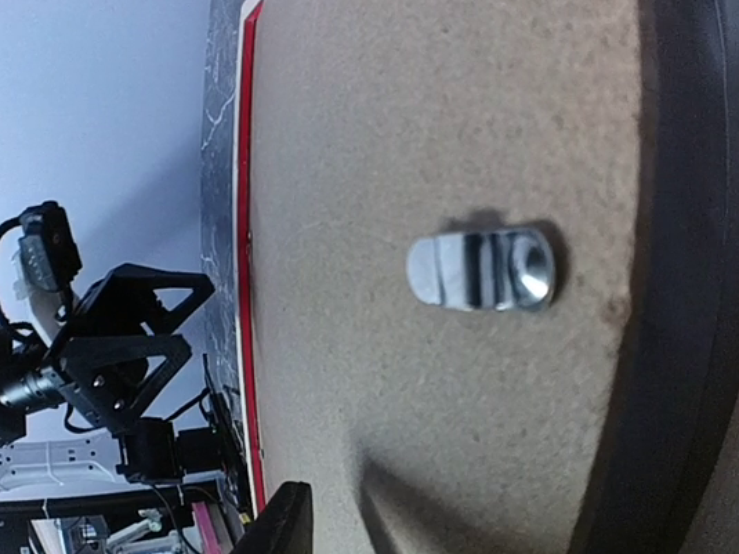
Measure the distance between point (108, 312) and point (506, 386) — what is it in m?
0.313

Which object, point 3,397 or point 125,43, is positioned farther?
point 125,43

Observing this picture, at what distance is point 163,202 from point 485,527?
2.344ft

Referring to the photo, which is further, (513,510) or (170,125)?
(170,125)

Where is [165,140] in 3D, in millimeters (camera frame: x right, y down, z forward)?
(-315, -207, 660)

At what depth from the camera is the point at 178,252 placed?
2.329 ft

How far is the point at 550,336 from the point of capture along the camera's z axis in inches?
2.35

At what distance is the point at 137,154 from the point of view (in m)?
0.647

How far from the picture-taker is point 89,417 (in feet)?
0.884

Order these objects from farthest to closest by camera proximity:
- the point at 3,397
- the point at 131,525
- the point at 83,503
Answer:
the point at 131,525 > the point at 83,503 > the point at 3,397

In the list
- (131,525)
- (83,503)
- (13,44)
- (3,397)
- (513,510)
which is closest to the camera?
(513,510)

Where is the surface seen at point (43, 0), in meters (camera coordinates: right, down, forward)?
(-0.503, -0.414, 0.517)

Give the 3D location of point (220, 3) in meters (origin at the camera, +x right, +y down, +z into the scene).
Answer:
(-0.190, -0.339, 0.504)

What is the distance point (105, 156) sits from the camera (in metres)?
0.628

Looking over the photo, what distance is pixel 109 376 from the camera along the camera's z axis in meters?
0.262

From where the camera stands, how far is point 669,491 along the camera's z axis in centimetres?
6.0

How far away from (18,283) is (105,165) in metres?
0.455

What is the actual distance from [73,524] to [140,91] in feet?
3.168

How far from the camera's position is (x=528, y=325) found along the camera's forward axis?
6.3cm

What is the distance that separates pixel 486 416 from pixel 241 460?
1.713ft

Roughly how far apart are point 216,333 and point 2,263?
0.384 metres

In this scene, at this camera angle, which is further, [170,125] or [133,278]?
[170,125]

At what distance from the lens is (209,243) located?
1.979 feet
